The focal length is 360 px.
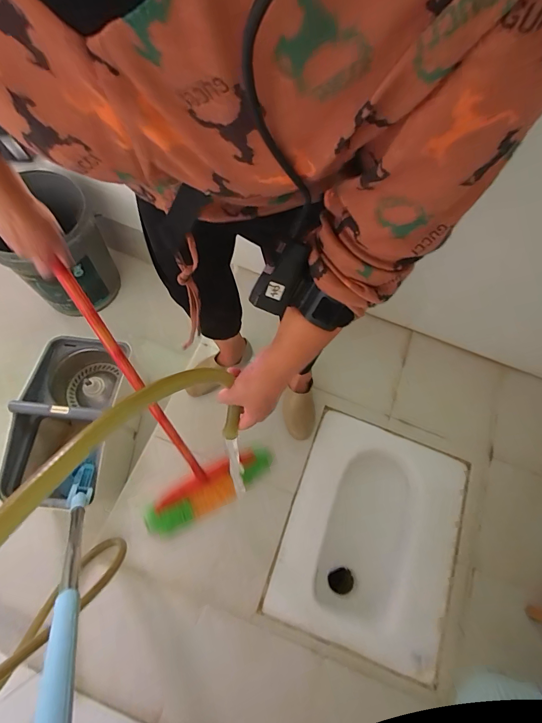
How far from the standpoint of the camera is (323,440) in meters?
1.016

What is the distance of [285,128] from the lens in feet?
0.663

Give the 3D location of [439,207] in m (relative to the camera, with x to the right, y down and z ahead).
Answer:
(0.110, -0.101, 0.238)

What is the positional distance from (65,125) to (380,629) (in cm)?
103.8

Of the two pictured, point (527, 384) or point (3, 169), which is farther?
point (527, 384)

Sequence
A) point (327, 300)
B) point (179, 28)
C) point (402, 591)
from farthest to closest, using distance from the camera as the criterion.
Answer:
point (402, 591)
point (327, 300)
point (179, 28)

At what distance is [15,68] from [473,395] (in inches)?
46.71

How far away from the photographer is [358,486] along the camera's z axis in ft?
3.196

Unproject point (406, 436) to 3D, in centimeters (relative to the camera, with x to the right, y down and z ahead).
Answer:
(38.2, 21.2, 102.5)

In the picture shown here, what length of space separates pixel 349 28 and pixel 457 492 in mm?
1049

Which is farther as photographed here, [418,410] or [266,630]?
[418,410]

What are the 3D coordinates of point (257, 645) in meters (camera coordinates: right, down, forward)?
(-0.029, 0.623, 0.798)

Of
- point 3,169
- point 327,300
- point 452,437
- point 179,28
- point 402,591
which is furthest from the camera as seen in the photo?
point 452,437

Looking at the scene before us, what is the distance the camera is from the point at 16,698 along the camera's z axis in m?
0.650

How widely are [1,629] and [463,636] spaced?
1057 mm

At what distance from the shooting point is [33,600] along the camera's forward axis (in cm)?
93.3

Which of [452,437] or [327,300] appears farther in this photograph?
[452,437]

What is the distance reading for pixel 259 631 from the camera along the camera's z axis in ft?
2.668

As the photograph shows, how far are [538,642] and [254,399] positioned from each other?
98.9 cm

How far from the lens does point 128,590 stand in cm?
82.1

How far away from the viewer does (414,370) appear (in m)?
1.100

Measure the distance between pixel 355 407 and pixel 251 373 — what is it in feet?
2.323

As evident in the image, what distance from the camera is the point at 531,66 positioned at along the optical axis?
148 mm
